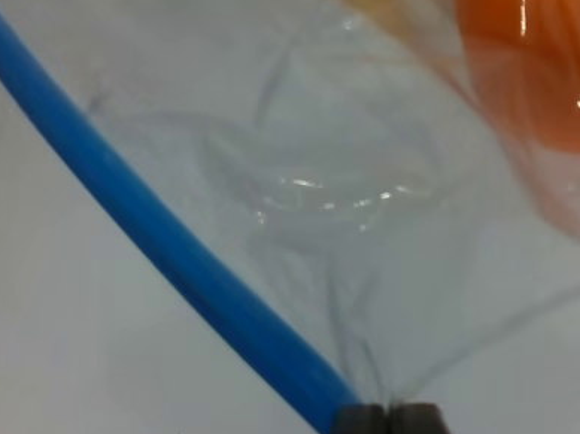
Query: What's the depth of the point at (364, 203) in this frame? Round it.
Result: 26 cm
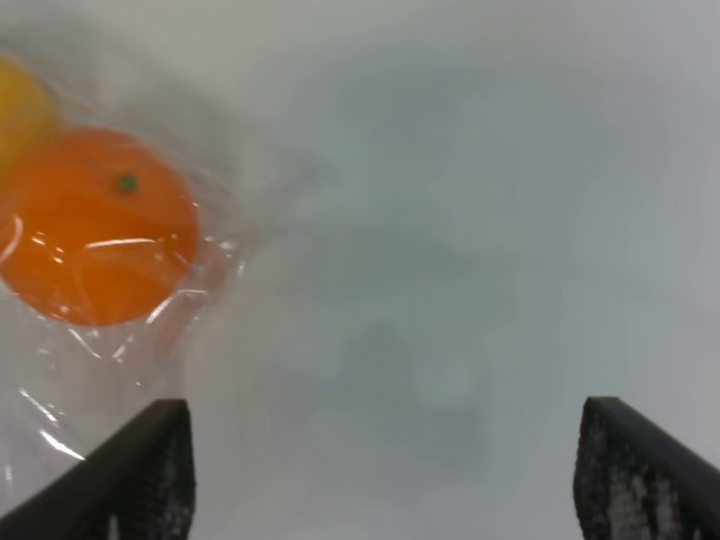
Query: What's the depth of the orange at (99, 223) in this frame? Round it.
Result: 25 cm
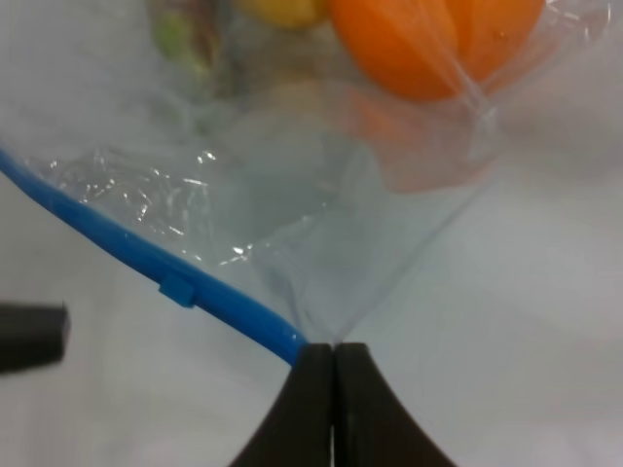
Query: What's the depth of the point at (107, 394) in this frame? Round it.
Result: 28 cm
